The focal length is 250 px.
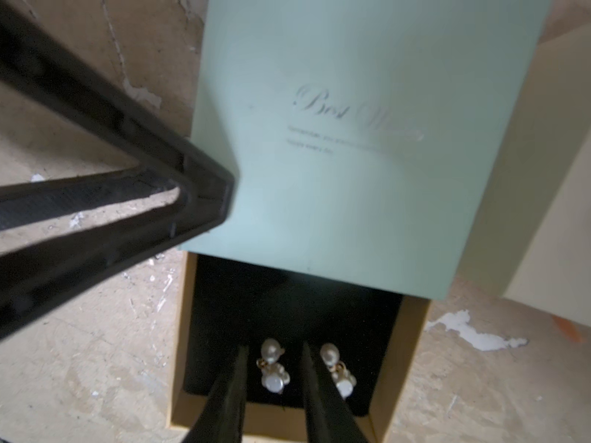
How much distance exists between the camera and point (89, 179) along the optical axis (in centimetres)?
7.9

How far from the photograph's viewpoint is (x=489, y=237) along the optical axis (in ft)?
0.342

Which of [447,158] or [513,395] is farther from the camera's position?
[513,395]

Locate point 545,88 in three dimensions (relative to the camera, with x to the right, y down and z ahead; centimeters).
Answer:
(9.2, -4.6, 10.1)

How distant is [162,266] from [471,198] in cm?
12.4

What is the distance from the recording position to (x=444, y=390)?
146 mm

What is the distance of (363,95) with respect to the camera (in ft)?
0.241

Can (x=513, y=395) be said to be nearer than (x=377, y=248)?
No

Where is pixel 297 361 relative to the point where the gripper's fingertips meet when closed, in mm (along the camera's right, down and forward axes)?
(9, 6, 14)

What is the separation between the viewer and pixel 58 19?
0.087m

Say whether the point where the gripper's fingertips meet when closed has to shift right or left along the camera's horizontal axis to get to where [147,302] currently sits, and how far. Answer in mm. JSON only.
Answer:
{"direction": "left", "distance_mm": 63}

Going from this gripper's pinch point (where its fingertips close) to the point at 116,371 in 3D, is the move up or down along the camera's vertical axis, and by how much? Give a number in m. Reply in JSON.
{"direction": "down", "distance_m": 0.021}

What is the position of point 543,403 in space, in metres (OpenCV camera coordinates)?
(0.140, 0.097, 0.156)

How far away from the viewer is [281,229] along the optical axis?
7.9 cm

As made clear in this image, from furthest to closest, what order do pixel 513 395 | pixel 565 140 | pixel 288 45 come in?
pixel 513 395 → pixel 565 140 → pixel 288 45

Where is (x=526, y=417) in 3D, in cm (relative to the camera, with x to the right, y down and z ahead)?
(13.2, 10.6, 15.7)

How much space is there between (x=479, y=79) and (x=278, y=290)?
91mm

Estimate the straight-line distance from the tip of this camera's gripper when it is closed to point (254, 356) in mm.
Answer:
15

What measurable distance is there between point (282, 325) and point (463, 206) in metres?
0.076

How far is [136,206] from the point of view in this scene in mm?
105

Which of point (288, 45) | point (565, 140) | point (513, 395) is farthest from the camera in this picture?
point (513, 395)

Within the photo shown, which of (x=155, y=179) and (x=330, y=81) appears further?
(x=155, y=179)

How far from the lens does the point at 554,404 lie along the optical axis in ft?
0.516

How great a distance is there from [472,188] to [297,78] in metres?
0.063

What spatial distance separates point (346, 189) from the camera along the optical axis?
79 mm

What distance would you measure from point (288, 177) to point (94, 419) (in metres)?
0.161

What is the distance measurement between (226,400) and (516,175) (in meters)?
0.123
